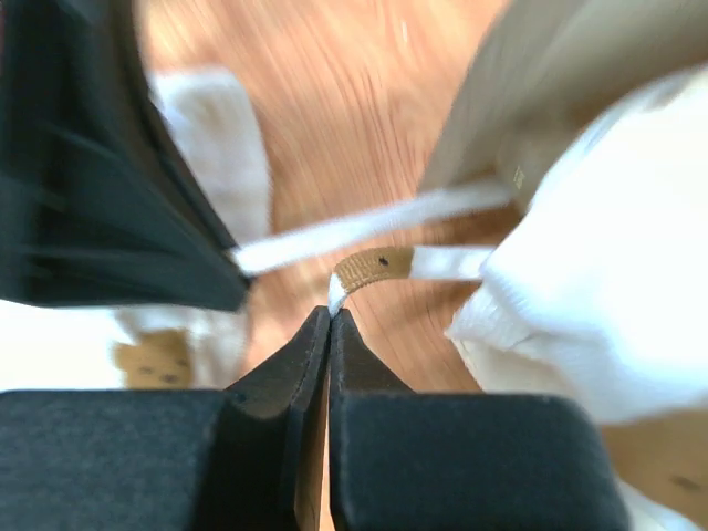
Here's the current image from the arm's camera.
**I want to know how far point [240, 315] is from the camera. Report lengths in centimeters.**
22.1 cm

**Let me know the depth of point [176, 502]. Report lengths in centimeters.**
2.9 cm

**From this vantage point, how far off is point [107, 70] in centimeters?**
10.3 cm

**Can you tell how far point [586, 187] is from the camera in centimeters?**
8.3 cm

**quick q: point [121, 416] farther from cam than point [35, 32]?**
no

